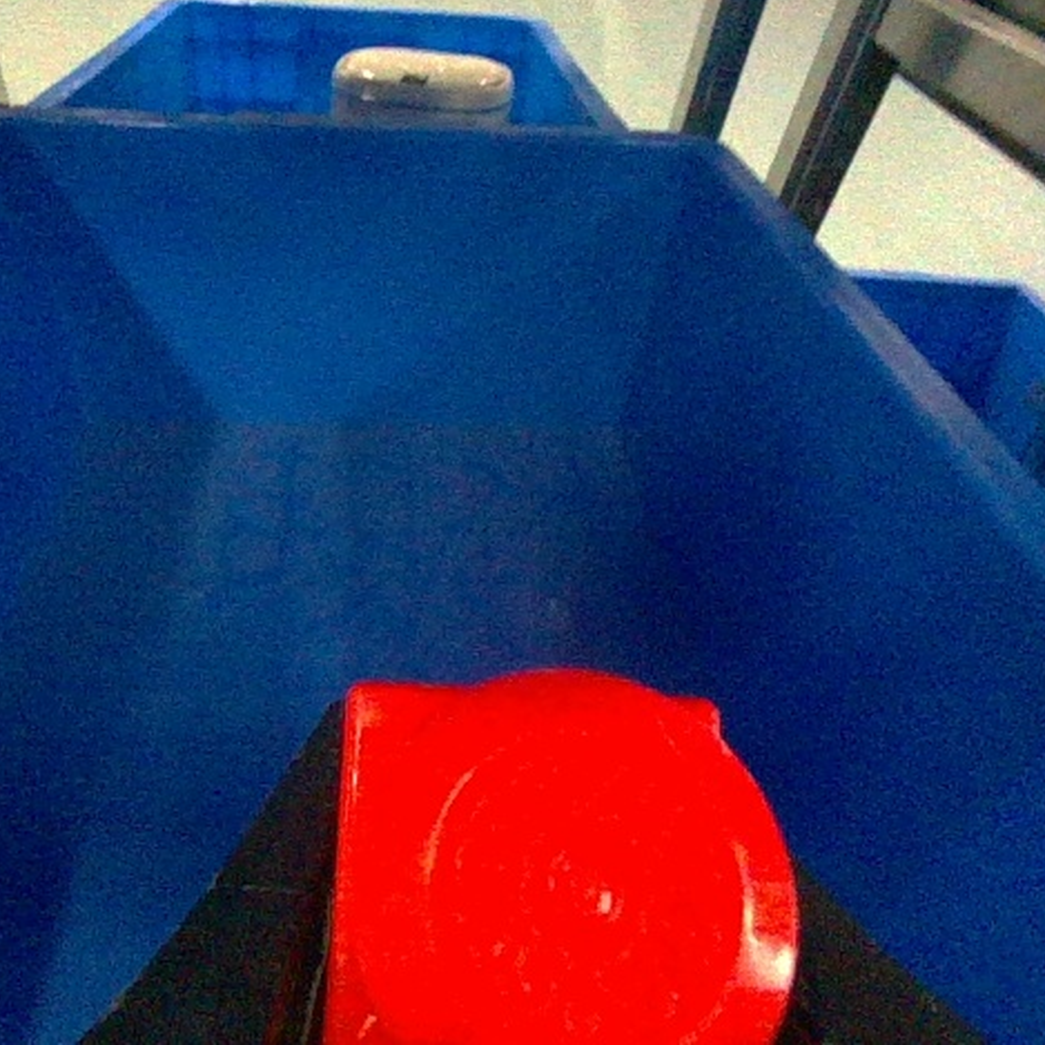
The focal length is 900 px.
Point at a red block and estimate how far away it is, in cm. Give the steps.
Location: (555, 870)
Edge pixels: (337, 857), (787, 857)
Size in pixels = 787 - 337 = 450 px
Actual size ≈ 3.4 cm
Distance from the camera = focal length * actual size / size in pixels = 900 * 3.4 / 450 = 6.8 cm
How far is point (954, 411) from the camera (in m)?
0.262
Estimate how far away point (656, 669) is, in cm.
40.3
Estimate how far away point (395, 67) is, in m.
0.678
